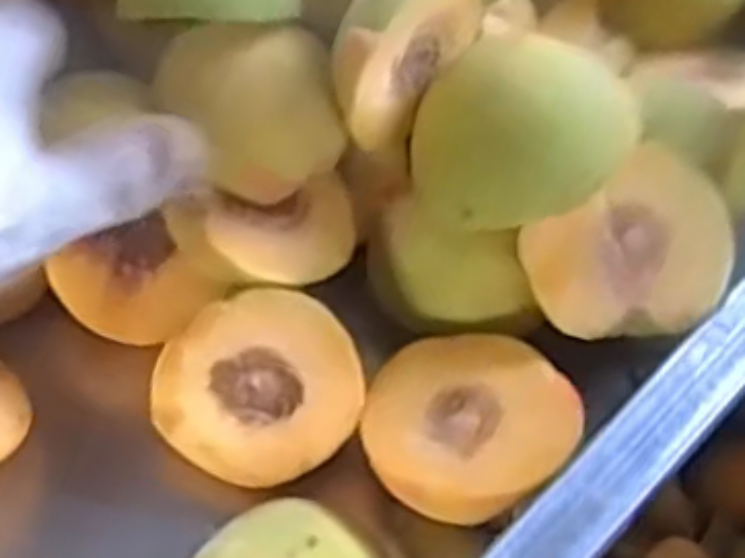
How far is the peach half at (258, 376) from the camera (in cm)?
38.6
